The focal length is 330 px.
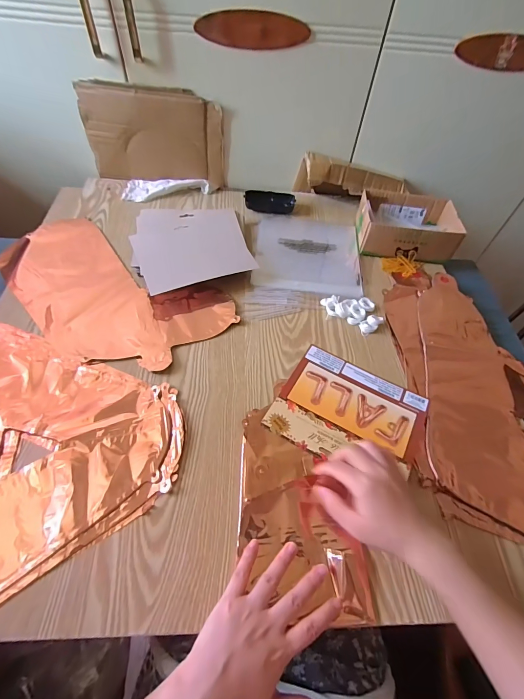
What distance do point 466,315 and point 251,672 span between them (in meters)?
0.574

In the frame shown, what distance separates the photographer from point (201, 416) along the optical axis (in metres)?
0.445

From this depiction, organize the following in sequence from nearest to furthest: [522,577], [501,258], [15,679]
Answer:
[522,577] → [15,679] → [501,258]

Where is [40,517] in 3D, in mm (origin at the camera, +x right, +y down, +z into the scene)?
(-241, 183, 357)

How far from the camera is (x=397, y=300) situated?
58.9 cm

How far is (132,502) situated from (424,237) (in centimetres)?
64.0

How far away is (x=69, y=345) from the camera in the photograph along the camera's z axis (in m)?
0.498

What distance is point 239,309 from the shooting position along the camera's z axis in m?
0.557

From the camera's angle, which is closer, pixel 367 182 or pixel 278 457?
pixel 278 457

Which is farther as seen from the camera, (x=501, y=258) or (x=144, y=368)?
(x=501, y=258)

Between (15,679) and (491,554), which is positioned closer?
(491,554)

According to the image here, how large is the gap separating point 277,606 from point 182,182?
2.549 ft

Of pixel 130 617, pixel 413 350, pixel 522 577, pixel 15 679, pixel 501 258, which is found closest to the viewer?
pixel 130 617

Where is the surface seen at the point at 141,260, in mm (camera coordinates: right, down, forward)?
(-211, -155, 573)

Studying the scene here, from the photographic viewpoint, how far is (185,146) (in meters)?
0.715

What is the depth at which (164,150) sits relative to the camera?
0.721 meters

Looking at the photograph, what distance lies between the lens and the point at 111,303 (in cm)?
55.3

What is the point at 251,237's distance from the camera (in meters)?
0.672

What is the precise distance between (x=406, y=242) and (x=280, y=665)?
648mm

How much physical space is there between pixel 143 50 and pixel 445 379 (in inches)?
29.72

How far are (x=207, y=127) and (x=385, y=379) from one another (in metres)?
0.617

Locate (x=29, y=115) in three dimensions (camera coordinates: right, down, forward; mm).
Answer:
(-563, -566, 797)

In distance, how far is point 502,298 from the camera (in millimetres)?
1131
